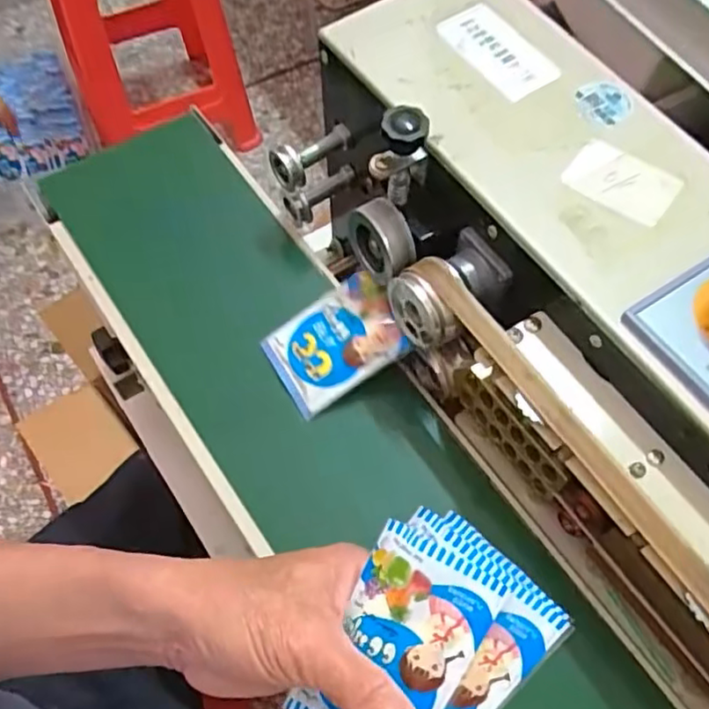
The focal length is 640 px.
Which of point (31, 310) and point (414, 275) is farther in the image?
point (31, 310)

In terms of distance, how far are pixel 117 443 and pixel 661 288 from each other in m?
0.917

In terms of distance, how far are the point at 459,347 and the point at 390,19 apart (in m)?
0.227

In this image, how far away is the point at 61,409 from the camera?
1.067m

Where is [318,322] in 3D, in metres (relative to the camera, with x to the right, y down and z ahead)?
(-0.024, -0.016, 0.445)

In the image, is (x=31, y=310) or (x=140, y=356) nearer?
(x=140, y=356)

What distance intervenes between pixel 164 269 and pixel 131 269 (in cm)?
4.5

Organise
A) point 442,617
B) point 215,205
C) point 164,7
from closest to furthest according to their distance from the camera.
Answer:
point 442,617 → point 215,205 → point 164,7

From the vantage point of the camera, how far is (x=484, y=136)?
0.417 meters

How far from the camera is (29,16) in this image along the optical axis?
2097 mm

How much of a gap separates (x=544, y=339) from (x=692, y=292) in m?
0.077

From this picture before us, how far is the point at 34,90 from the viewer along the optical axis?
1748mm

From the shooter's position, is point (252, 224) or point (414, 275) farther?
point (252, 224)

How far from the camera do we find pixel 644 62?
137.3 cm

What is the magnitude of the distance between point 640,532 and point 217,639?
0.210 metres

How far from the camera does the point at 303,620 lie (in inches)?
10.01

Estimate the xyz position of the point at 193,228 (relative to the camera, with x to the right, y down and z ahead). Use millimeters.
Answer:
(-175, -126, 734)

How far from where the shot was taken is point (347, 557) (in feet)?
0.984

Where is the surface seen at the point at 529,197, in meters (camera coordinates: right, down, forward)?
(0.099, -0.083, 0.385)

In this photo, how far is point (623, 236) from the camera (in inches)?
14.74

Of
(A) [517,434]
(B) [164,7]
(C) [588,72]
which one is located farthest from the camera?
(B) [164,7]

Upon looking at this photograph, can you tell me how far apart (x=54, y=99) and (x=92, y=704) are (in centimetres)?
166.5

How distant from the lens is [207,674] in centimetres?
27.4
